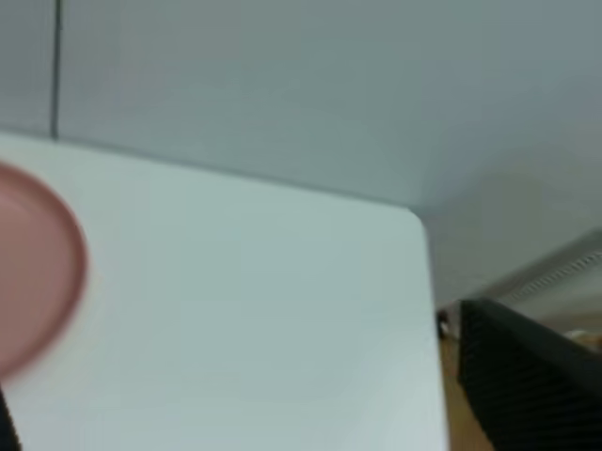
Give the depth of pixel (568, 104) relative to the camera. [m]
0.488 m
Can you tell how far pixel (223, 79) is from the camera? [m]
0.458 m
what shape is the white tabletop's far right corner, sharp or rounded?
the far right corner of the tabletop is slightly rounded.
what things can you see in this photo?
there's a pink plate on a white table, a grey wall or panel behind it, a bit of brown floor, and dark blurry shapes at the lower edges.
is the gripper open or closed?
it's hard to say, since only dark, blurry parts show at the lower edges of the photo, though they're far apart as if it's open.
